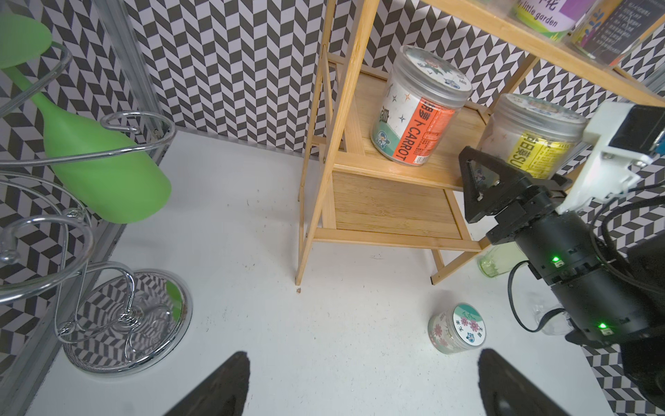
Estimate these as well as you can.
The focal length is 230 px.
the carrot seed jar at x=414, y=107/the small flower-lidded jar at x=457, y=328 farther from lens: The small flower-lidded jar.
measured depth of the yellow-labelled seed jar at x=529, y=144: 24 centimeters.
distance from camera to pixel x=603, y=385: 60 centimeters.
pixel x=482, y=123 distance from lens: 42 centimeters.
nearer to lens (pixel x=570, y=252 / pixel x=306, y=75): Pixel x=570, y=252.
pixel x=157, y=265 depth: 41 centimeters.
